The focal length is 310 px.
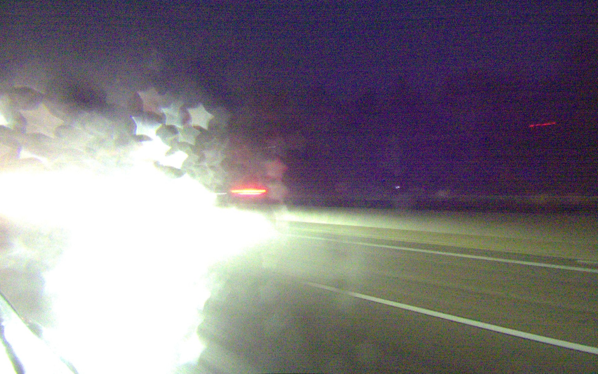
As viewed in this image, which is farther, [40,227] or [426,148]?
[426,148]

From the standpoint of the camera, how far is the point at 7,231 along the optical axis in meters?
12.5

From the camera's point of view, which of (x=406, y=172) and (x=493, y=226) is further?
(x=406, y=172)

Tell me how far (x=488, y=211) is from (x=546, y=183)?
25.8 m

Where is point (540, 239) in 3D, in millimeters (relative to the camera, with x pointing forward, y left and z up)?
(7201, -5712, -1216)

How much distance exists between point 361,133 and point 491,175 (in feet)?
45.6

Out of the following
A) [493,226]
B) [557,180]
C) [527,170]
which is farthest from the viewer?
[527,170]

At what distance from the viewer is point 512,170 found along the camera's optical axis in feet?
94.3

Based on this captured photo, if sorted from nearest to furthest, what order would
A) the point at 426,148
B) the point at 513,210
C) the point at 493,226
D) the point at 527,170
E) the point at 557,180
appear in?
the point at 493,226 < the point at 513,210 < the point at 557,180 < the point at 527,170 < the point at 426,148

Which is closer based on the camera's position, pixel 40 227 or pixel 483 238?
pixel 483 238

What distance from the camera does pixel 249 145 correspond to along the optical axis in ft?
223

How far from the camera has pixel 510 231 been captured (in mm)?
7572

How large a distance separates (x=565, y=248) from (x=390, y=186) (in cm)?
2731

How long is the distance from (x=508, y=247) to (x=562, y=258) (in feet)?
3.29

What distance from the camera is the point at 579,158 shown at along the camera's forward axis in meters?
29.6

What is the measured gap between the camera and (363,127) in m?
39.9

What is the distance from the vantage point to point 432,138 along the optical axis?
33107 millimetres

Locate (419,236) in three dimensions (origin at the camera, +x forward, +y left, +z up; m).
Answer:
(8.90, -3.57, -1.41)

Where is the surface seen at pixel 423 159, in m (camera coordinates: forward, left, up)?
(35.96, -14.91, 2.94)

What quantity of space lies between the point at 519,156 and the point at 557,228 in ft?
97.7

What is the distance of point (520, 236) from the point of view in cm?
744

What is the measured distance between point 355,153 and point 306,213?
104 ft

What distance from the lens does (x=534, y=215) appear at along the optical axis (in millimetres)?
7309
